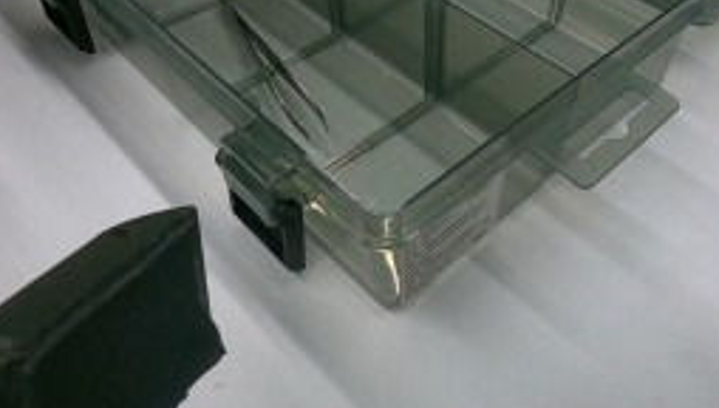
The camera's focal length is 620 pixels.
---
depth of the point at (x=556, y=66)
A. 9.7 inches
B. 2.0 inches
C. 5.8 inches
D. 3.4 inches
C.

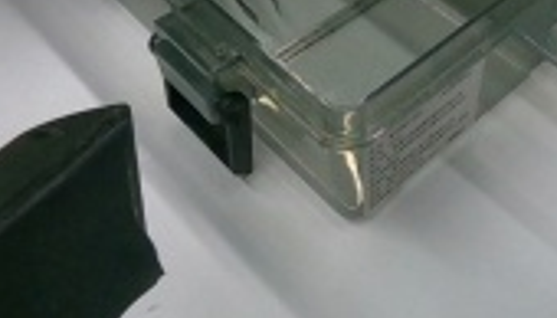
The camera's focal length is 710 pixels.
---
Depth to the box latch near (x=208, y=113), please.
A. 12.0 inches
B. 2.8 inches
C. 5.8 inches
C.

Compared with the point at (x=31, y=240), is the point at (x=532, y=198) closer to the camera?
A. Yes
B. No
B.

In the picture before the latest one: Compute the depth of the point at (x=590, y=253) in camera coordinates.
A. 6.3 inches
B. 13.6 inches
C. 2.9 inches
A.

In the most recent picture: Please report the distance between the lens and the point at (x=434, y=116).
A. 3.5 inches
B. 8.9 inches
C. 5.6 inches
C.

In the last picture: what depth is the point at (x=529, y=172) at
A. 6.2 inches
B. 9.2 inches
A.

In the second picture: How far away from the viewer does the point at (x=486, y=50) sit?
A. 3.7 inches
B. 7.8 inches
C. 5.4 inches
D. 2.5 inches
C.

